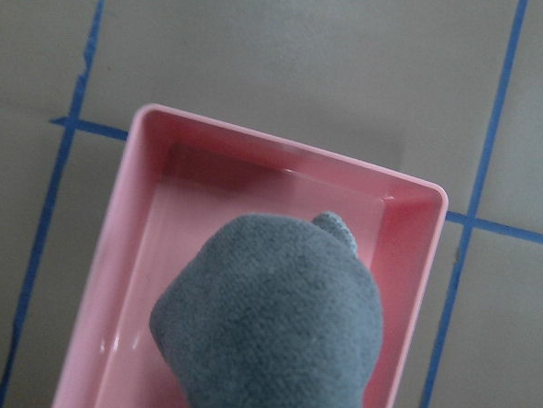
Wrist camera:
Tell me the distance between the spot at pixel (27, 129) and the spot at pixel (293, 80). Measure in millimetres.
About 255 millimetres apart.
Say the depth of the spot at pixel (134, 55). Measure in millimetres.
I'd estimate 405 millimetres.
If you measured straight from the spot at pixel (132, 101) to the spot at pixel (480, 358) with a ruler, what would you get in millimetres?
Looks like 437 millimetres.
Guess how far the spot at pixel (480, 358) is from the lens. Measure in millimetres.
Maybe 438 millimetres.
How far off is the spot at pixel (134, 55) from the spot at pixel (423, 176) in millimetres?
Best guess: 307 millimetres.
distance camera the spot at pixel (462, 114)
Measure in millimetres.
Approximately 434 millimetres.
